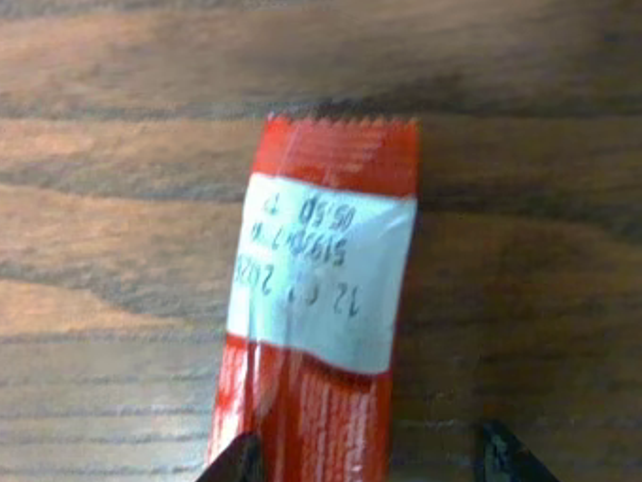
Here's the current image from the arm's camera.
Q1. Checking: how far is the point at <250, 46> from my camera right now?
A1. 10.2 cm

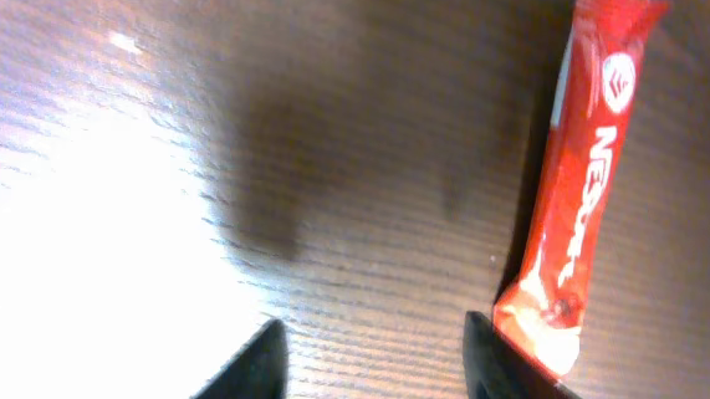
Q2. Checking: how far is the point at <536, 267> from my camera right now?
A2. 12.5 cm

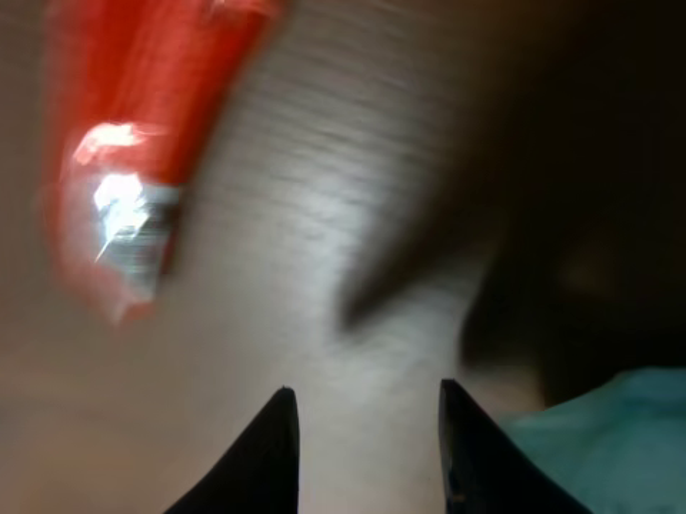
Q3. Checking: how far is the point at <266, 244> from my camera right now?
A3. 9.9 cm

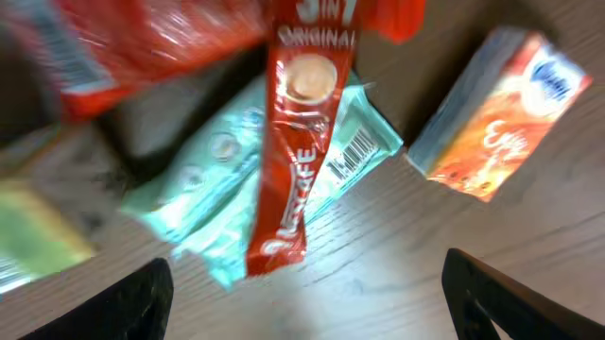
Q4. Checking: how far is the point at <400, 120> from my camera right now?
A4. 16.3 cm

